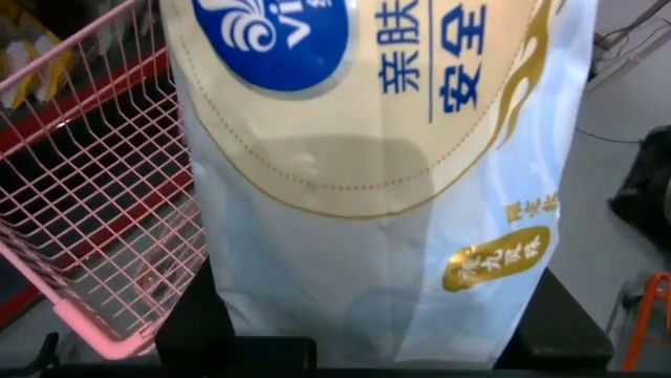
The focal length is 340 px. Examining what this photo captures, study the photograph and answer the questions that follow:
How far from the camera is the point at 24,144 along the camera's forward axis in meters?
0.599

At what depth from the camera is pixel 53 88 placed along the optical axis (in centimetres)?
59.7

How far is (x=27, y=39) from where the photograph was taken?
0.591 metres

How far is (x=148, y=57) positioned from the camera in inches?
27.11

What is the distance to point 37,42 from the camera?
0.589 m

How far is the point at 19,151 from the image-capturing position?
1.995ft

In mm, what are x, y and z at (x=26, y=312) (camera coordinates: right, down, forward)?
(-763, 303, 871)

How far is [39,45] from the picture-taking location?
586 millimetres

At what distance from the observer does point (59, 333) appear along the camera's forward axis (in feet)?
2.868

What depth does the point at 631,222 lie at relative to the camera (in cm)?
138.6

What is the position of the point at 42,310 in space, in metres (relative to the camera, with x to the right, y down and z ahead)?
(-0.733, 0.302, 0.880)
